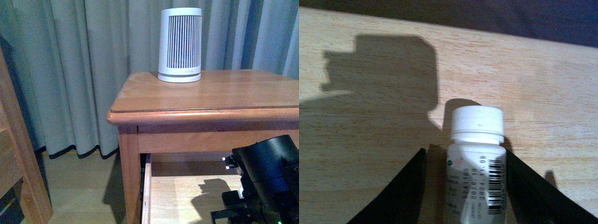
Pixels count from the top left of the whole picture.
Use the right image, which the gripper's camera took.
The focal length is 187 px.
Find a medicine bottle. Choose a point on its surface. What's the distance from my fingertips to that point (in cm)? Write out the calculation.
Where the fingertips would meet: pixel (463, 155), depth ≈ 10.0 cm
Medicine bottle: pixel (476, 177), depth ≈ 8.4 cm
Ahead = object depth − fingertip depth = 8.4 − 10.0 = -1.6 cm
Right of the fingertips ≈ 0.5 cm
Down from the fingertips ≈ 0.6 cm
Total distance = √(ahead² + right² + down²) = √((-1.6)² + 0.5² + 0.6²) = 1.8 cm
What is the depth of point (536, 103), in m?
0.129
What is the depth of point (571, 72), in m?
0.143
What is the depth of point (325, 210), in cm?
9.2
